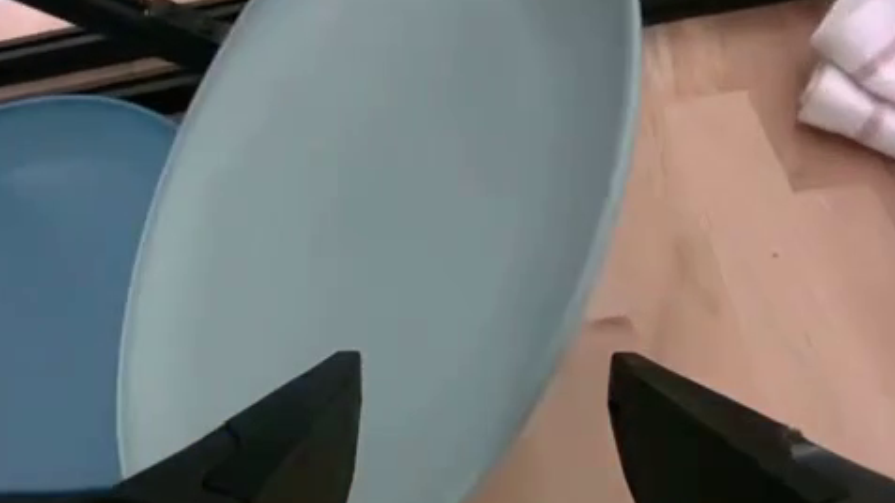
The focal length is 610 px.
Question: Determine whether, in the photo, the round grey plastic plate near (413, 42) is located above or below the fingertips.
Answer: The round grey plastic plate near (413, 42) appears above the fingertips in the photo.

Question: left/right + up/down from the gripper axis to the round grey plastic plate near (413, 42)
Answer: Move the gripper 16 mm to the left and 55 mm up.

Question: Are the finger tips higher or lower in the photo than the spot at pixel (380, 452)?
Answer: In the photo, the finger tips appear higher than the spot at pixel (380, 452).

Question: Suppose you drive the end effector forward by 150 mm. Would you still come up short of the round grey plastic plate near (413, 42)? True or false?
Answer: false

